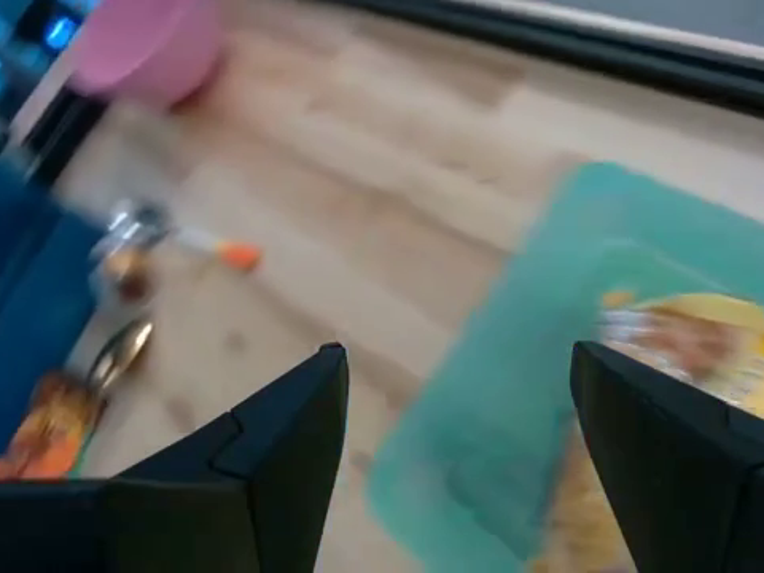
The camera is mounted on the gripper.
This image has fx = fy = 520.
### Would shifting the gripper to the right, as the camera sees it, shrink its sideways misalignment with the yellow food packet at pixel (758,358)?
yes

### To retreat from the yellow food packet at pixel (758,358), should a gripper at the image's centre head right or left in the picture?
left

